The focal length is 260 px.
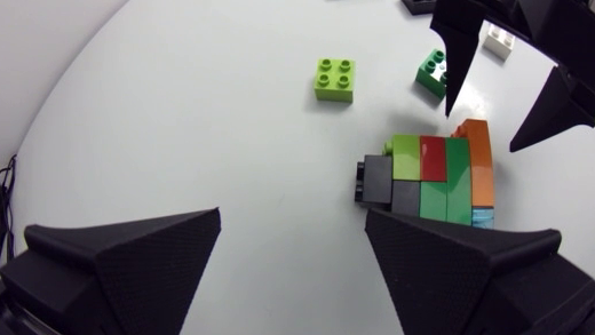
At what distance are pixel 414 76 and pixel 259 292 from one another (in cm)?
22.4

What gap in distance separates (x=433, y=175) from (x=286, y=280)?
0.420ft

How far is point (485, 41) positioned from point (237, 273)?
0.32 meters

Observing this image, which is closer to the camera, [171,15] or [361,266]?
[361,266]

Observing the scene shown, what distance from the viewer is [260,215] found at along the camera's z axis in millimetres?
201

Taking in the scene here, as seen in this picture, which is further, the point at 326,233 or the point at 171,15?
the point at 171,15

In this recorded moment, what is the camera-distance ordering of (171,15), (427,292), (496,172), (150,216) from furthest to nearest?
(171,15) > (150,216) > (496,172) > (427,292)

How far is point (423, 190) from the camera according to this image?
15.2 centimetres

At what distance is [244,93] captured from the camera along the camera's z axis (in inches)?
9.27

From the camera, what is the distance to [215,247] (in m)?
0.20

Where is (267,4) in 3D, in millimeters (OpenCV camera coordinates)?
(-36, -196, 267)

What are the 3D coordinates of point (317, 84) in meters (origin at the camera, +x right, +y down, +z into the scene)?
(0.016, -0.067, 0.201)

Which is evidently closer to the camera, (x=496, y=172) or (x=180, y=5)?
(x=496, y=172)

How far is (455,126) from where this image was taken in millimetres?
187

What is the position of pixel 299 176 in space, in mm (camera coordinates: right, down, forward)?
(1, 7, 204)

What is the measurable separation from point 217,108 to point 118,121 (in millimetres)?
151

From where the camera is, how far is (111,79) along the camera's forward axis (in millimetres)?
297

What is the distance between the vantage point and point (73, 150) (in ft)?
0.91

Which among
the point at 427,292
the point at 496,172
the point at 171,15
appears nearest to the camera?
the point at 427,292

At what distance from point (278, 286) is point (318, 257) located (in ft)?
0.12

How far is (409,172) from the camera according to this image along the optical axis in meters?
0.16

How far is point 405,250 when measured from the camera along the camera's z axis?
3.07 inches

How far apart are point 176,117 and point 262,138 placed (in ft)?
0.34
